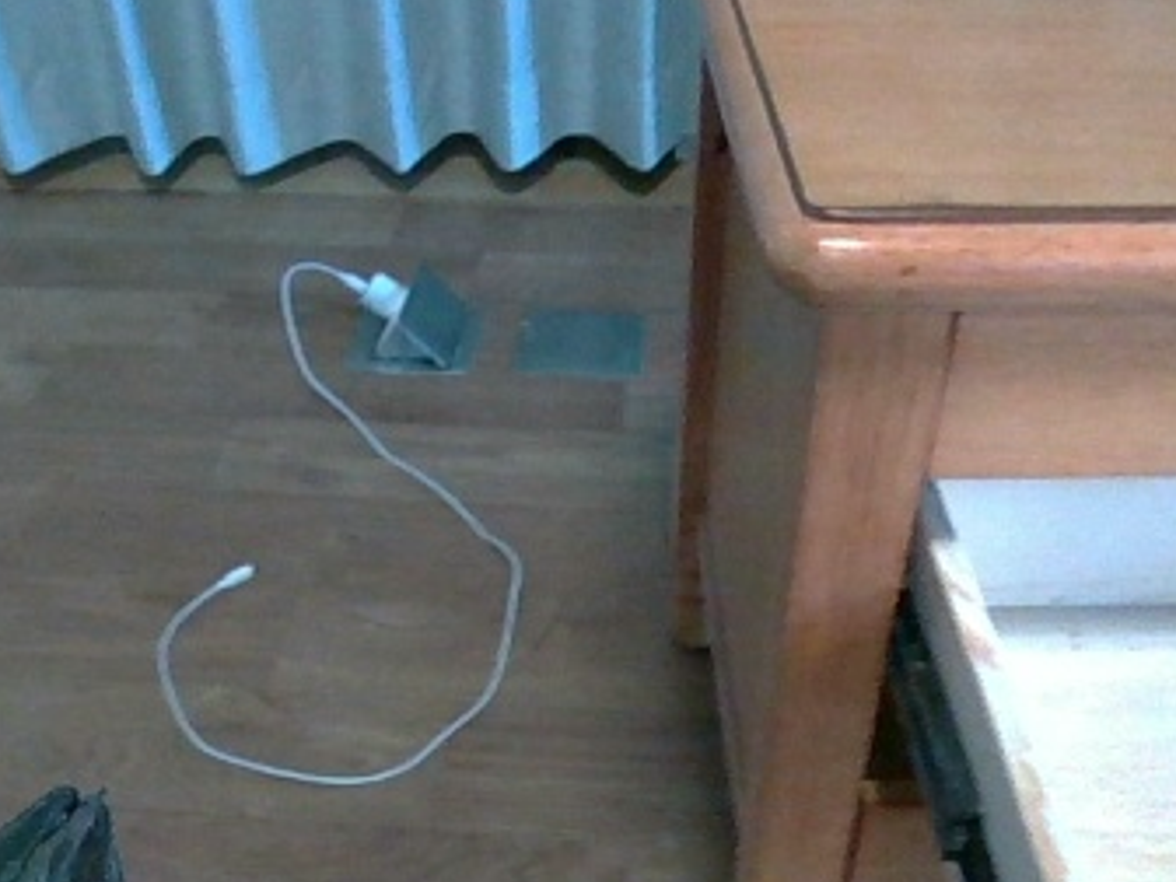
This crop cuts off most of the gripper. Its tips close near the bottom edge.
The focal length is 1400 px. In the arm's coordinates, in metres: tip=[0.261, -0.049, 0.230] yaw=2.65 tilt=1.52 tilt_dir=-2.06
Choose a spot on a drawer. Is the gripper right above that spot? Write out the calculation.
Drawer: pixel (1167, 785)
Going straight down, the gripper lands: below the picture
Offset right in the picture ≈ 0.211 m
Offset up in the picture ≈ 0.289 m
Picture right, in the arm's axes = (cos(yaw), sin(yaw)) = (cos(2.65), sin(2.65)) = (-0.882, 0.472)
Picture up, in the arm's axes = (-sin(yaw), cos(yaw)) = (-0.472, -0.882)
Move = offset right × picture right + offset up × picture up = 0.211 × (-0.882, 0.472) + 0.289 × (-0.472, -0.882) = (-0.323, -0.155) m
New position = tip + move = (0.261, -0.049) + (-0.323, -0.155) = (-0.062, -0.204) m
Distance to move = √((-0.323)² + (-0.155)²) = 0.358 m
Lined up (within 0.02 m)? 0.358 ≥ 0.02, so no
